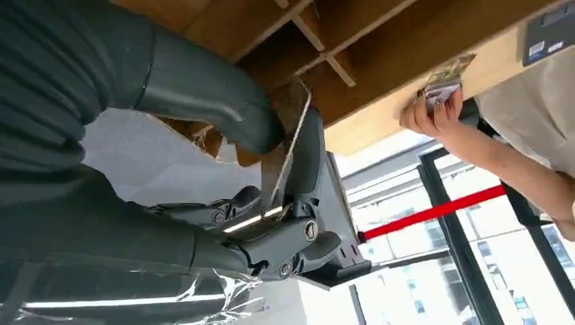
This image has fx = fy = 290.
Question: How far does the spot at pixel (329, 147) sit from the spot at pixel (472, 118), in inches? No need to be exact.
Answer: roughly 18 in

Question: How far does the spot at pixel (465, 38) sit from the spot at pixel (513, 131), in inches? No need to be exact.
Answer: roughly 29 in

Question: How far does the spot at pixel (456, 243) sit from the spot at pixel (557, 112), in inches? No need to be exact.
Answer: roughly 99 in

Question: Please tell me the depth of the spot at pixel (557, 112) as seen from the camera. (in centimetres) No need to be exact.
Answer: roughly 62 cm

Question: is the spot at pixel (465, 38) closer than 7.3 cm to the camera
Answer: no

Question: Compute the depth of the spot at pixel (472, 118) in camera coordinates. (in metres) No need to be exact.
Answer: roughly 0.77 m

